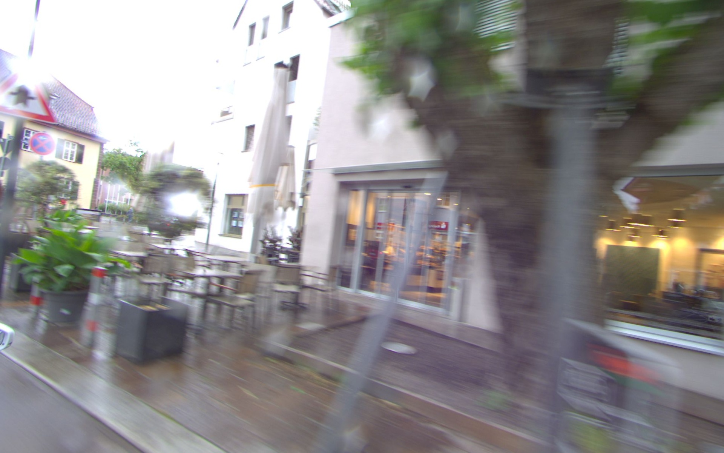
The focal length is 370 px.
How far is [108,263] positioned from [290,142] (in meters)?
2.98

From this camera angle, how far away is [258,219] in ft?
19.1

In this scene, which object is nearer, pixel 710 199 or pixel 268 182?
pixel 268 182

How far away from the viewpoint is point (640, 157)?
7.71ft

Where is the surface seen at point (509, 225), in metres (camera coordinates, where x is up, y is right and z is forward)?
(0.07, 0.97, 2.47)

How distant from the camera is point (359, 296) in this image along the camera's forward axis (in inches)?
364

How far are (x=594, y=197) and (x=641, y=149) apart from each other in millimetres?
375

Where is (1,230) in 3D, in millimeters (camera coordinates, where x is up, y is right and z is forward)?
(96, -6365, 6544)

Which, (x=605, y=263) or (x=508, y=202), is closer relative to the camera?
(x=508, y=202)

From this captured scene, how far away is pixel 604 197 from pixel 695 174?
14.0ft

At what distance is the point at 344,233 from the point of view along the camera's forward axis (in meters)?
10.1

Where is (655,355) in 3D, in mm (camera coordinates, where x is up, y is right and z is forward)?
(-1595, 4077, 5190)

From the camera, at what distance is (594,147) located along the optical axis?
2433 mm

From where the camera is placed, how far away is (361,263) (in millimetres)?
9666

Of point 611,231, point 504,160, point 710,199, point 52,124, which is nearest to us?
point 504,160

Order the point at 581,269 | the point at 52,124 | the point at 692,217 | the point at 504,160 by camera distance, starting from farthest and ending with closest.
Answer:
the point at 692,217 → the point at 52,124 → the point at 504,160 → the point at 581,269

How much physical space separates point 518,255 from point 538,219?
31 centimetres

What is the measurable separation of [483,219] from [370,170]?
22.3ft

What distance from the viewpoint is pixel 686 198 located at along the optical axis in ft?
28.6

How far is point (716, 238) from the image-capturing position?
11.2 m

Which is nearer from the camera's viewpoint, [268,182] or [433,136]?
[433,136]

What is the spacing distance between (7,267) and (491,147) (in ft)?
21.3

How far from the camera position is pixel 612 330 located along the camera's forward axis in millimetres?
3110
